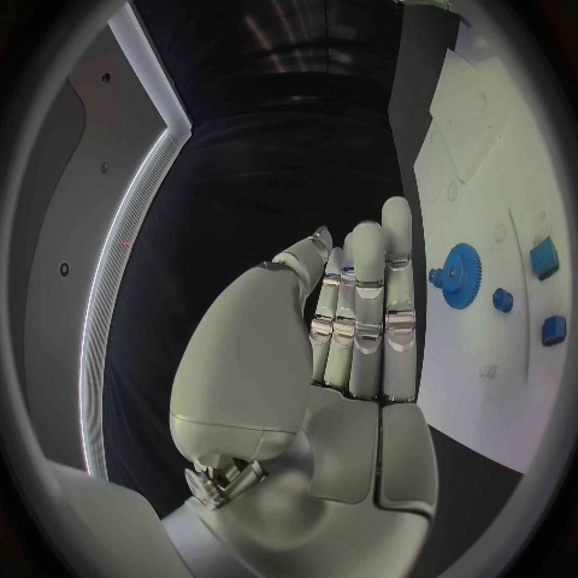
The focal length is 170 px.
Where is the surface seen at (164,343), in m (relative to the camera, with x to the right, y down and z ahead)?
(-0.624, 0.209, 0.650)

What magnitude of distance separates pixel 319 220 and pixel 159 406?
1.033 metres

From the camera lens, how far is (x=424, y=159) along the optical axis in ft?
0.592

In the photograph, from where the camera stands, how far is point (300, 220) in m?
0.627

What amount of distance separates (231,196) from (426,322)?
33.40 inches

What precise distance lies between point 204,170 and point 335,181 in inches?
32.61

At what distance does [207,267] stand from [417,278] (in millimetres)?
736

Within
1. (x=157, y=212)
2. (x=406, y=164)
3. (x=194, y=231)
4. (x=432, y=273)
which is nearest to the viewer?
(x=432, y=273)

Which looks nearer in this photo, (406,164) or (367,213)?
(406,164)

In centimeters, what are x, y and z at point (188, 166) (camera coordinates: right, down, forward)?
(-76.5, -73.3, 94.9)

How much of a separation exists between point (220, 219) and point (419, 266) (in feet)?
2.566

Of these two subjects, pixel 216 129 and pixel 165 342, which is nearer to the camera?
pixel 165 342

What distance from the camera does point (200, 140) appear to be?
102.1cm

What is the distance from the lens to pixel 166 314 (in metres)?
0.678

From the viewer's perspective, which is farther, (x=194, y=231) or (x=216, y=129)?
(x=216, y=129)

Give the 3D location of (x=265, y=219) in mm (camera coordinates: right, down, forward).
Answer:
(-110, -237, 663)

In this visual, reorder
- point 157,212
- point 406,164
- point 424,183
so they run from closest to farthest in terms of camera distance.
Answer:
1. point 424,183
2. point 406,164
3. point 157,212

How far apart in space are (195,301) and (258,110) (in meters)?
1.148

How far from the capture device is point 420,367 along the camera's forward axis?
0.569 feet

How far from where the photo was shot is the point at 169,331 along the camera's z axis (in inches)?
25.83

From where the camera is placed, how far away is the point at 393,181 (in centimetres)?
58.8

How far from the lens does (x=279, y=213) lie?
0.655 metres

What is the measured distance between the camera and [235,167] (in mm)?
798
